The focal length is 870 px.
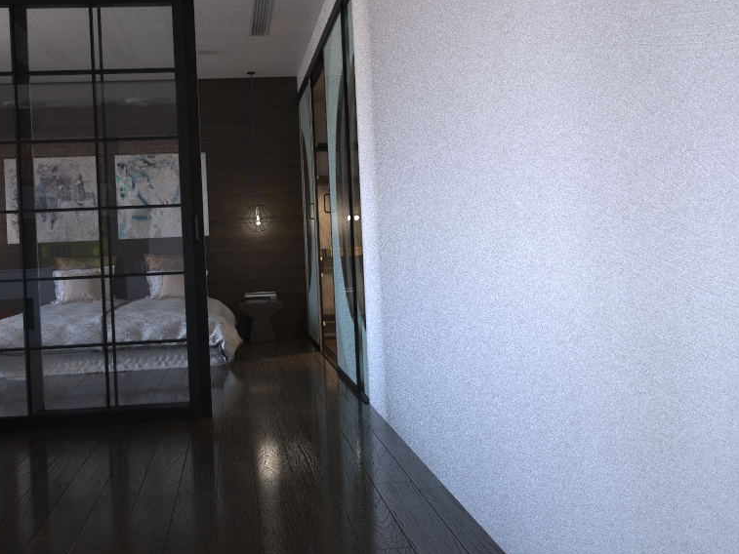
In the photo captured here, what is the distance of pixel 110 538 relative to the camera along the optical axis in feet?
9.20

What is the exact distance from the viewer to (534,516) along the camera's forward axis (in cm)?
231

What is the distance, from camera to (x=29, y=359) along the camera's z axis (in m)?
4.62

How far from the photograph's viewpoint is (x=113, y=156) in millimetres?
4659

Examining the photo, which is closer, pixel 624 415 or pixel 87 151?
pixel 624 415

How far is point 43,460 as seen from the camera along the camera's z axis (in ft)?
12.8

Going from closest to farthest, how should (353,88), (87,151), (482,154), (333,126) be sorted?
1. (482,154)
2. (87,151)
3. (353,88)
4. (333,126)

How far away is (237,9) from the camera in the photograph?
20.9ft

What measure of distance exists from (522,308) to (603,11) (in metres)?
0.85

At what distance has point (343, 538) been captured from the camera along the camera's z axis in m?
2.75

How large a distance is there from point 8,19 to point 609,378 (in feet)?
13.1

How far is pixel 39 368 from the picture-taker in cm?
463

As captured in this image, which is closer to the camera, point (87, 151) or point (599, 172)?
point (599, 172)

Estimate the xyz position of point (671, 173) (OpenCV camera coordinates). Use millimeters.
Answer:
(517, -179, 1514)

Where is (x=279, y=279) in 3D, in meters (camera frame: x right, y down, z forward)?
(-0.94, 0.02, 9.03)

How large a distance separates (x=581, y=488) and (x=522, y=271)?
58cm

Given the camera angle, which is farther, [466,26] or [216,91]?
[216,91]

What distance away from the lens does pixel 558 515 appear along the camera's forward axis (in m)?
2.14

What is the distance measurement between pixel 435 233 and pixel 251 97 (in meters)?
6.12

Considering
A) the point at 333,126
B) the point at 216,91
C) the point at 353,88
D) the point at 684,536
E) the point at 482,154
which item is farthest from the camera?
the point at 216,91

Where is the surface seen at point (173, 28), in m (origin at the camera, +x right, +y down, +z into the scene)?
(-1.08, -1.37, 4.69)

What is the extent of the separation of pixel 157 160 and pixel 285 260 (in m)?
4.37

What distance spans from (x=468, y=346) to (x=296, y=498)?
0.89 m
